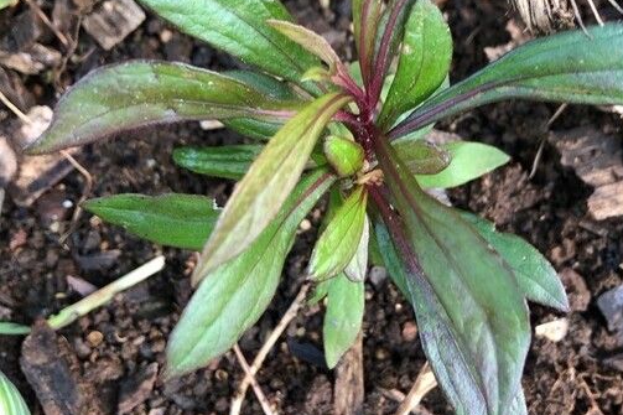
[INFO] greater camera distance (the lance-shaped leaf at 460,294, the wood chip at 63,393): The wood chip.
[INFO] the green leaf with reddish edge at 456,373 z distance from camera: 36.6 cm.
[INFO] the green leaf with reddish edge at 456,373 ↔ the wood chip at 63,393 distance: 13.8 cm.
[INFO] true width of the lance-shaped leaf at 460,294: 2.4 cm.
